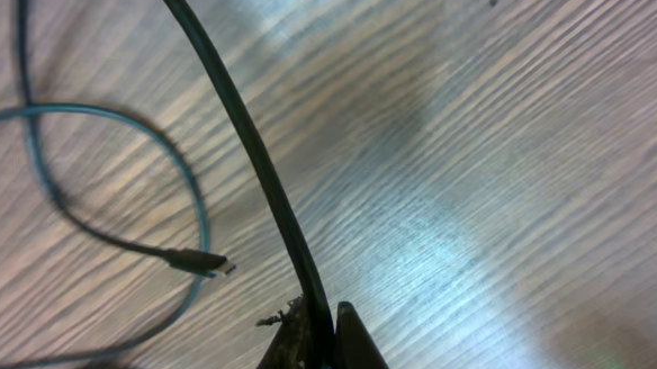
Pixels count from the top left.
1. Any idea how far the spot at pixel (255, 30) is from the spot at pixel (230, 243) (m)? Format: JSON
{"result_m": 0.108}
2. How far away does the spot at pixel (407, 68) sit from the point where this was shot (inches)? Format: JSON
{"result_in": 6.5}
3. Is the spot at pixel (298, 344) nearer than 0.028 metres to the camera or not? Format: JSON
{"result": false}
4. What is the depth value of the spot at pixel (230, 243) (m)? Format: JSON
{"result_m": 0.196}
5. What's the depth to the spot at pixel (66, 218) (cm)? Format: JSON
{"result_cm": 18.8}
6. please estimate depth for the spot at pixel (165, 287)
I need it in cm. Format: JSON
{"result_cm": 20.5}
